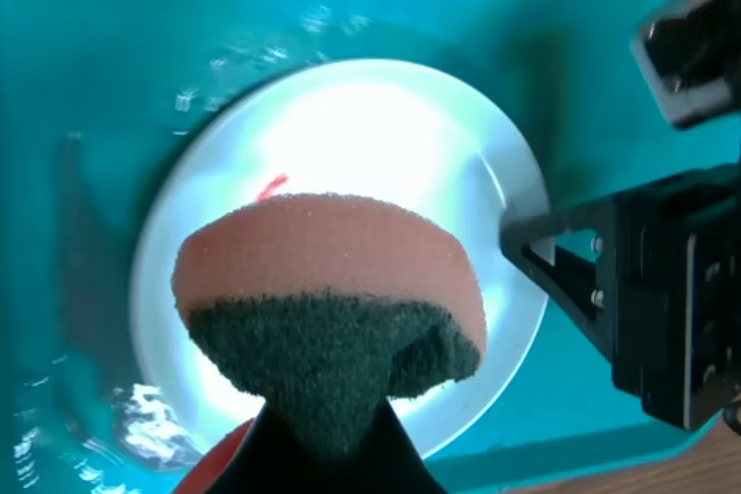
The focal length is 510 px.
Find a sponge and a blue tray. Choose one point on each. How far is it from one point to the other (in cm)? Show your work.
Sponge: at (325, 285), depth ≈ 7.1 cm
Blue tray: at (113, 30), depth ≈ 17.9 cm
Offset in the image plane ≈ 10.6 cm
Depth offset = 17.9 - 7.1 = 10.8 cm
Total distance = √(offset in the image plane² + depth offset²) = √(10.6² + 10.8²) = 15.1 cm
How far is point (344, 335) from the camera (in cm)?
7.0
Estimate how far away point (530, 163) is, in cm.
23.9
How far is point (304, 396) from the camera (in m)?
0.068
